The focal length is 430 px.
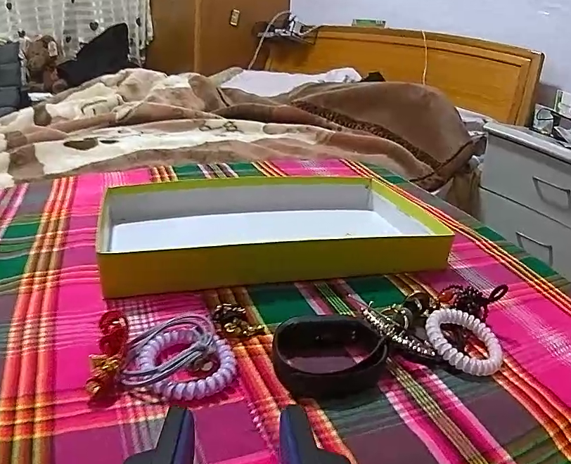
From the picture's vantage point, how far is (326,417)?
18.3 cm

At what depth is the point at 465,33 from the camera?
1436 millimetres

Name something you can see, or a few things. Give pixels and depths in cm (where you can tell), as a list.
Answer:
- black band (328, 356)
- white coil bracelet (464, 342)
- brown blanket (35, 145)
- empty yellow box (274, 264): 27.7 cm
- lilac coil bracelet (186, 366)
- red ornament (103, 359): 18.8 cm

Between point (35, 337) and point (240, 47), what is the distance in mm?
2213

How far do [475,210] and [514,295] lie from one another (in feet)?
2.526

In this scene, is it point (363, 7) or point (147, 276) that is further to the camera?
point (363, 7)

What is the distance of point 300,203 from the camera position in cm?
40.6

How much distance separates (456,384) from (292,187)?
0.777 feet

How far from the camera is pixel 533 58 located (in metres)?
1.169

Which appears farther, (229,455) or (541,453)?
(541,453)

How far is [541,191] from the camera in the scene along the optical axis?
2.926 feet

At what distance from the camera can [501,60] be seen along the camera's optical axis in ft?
4.137

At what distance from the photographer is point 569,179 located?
0.833 metres

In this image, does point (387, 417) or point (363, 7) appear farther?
point (363, 7)

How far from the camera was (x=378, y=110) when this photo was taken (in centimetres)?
106.3

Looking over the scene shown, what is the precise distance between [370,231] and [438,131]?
733 millimetres

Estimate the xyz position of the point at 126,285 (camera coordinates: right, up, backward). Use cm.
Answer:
(-9.6, -3.1, -24.7)

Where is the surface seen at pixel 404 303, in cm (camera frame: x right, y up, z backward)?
(7.8, -4.4, -27.0)
